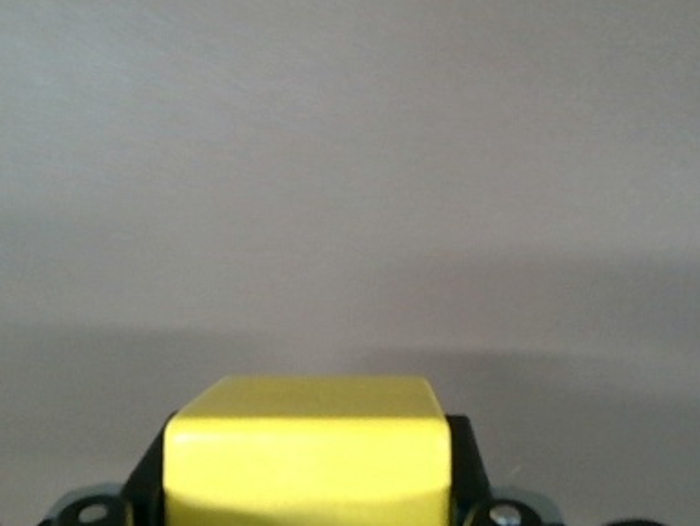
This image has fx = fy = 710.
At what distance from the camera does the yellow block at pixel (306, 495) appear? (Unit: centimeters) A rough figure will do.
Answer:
Roughly 13 cm.
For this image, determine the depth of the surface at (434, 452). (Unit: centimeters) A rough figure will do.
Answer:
Roughly 13 cm.
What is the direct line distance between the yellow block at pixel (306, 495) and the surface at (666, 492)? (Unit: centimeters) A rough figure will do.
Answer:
Roughly 19 cm.
